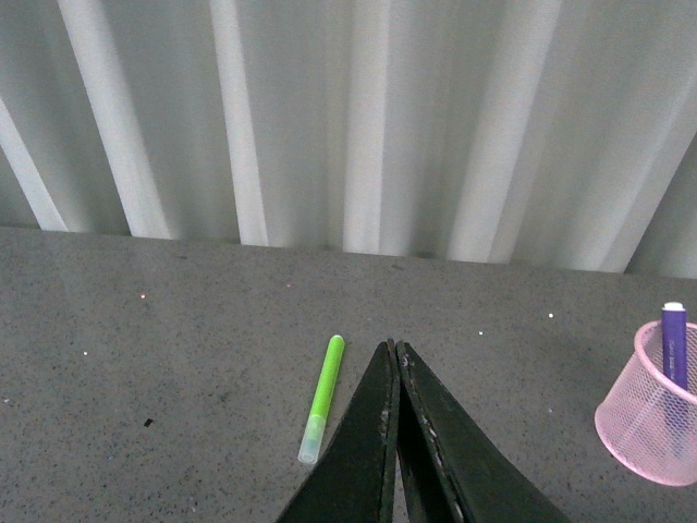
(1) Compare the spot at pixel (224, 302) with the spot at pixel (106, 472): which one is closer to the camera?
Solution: The spot at pixel (106, 472)
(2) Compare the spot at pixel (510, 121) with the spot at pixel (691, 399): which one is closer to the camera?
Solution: The spot at pixel (691, 399)
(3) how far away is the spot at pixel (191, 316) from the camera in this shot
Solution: 484 millimeters
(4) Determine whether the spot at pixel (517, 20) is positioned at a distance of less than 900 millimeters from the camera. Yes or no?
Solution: Yes
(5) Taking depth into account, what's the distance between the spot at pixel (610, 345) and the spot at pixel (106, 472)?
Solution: 497 millimeters
